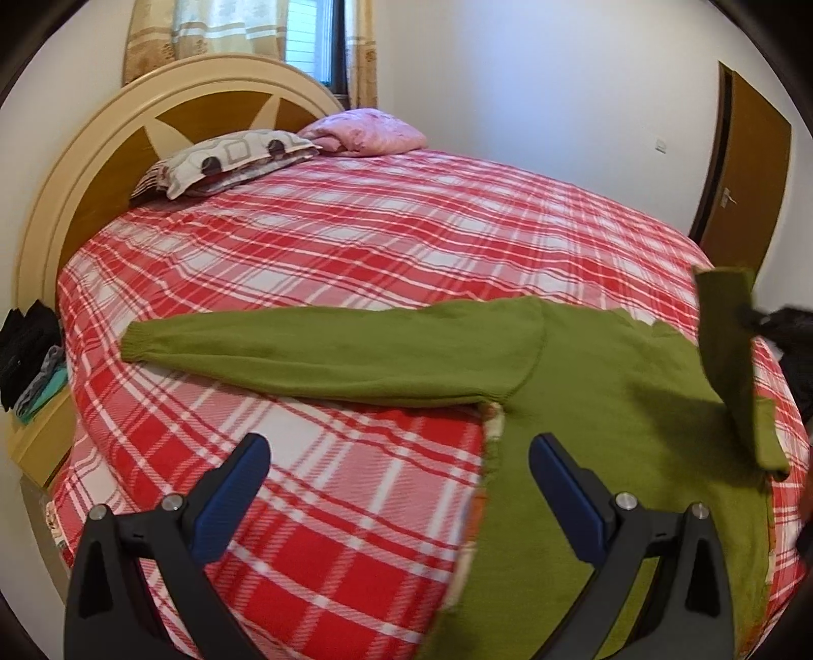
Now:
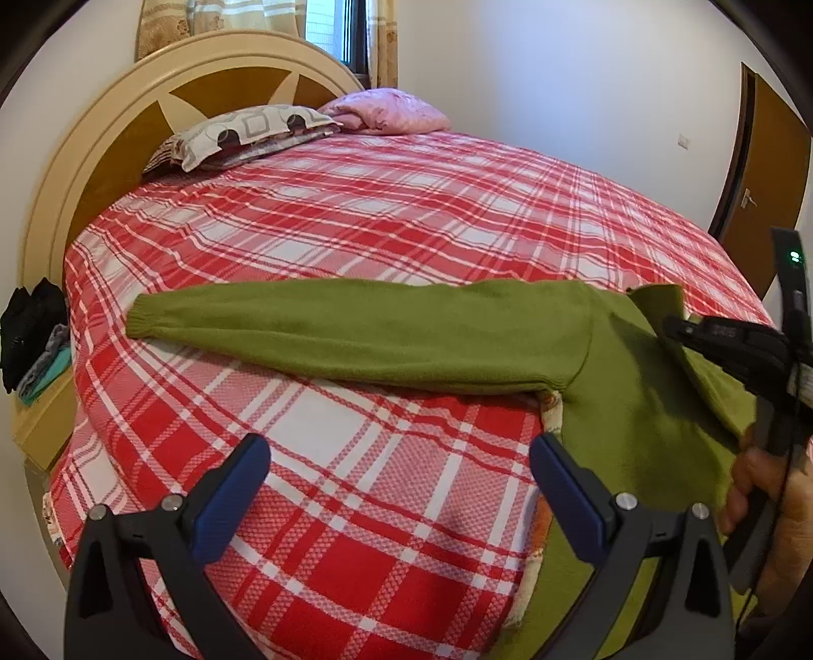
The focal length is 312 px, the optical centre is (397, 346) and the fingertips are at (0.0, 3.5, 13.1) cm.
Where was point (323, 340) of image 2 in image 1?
[289, 364]
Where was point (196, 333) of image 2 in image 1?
[182, 358]
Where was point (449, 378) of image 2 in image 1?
[396, 394]
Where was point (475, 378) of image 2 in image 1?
[418, 394]
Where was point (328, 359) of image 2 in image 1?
[292, 379]
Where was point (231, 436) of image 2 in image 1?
[213, 445]
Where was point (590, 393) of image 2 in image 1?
[532, 403]
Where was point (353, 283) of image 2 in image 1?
[319, 310]
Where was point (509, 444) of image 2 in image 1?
[450, 450]
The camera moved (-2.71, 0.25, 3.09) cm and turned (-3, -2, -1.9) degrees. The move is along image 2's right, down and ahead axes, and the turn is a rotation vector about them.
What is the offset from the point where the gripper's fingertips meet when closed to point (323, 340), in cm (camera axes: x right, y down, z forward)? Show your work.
In image 1: (289, 364)
Lens distortion: too large to triangulate
Depth ≈ 20.8 cm
Right of the camera = (x − centre x) × depth ÷ focal length = (323 − 397) × 20.8 ÷ 312 = -4.9 cm
Down from the camera = (y − centre y) × depth ÷ focal length = (340 − 346) × 20.8 ÷ 312 = -0.4 cm
From the fingertips = (right, down, depth) − fingertips = (-4.9, -0.4, 20.8) − (0.0, 3.5, 13.1) = (-4.9, -3.9, 7.7) cm
Would closing now pinch that exact spot? no
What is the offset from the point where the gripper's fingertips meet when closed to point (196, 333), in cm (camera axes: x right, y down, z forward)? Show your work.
In image 1: (182, 358)
Lens distortion: too large to triangulate
Depth ≈ 20.1 cm
Right of the camera ≈ -15.2 cm
Down from the camera ≈ -1.0 cm
From the fingertips = (right, down, depth) − fingertips = (-15.2, -1.0, 20.1) − (0.0, 3.5, 13.1) = (-15.2, -4.5, 7.0) cm
Would closing now pinch that exact spot? no
